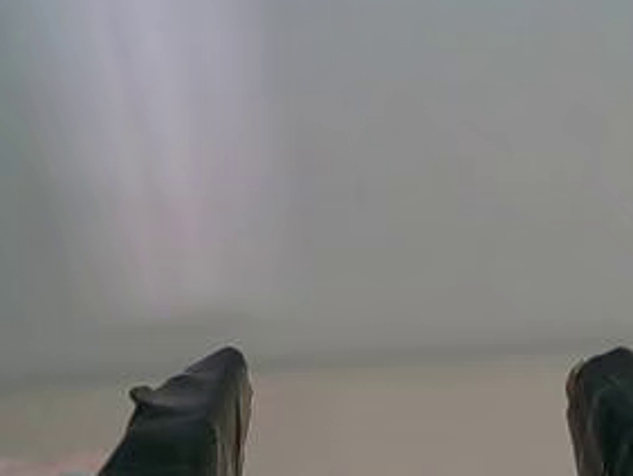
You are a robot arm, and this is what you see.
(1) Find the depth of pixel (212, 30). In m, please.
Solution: Roughly 0.785 metres.
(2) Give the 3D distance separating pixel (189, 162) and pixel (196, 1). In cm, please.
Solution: 14.1 centimetres or so.
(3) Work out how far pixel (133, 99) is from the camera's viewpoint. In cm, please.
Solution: Its depth is about 80.8 centimetres.
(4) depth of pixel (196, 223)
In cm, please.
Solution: Roughly 84.2 centimetres from the viewpoint.
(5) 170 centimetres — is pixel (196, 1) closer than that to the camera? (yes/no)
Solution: Yes
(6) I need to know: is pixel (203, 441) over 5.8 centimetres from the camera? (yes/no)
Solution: Yes
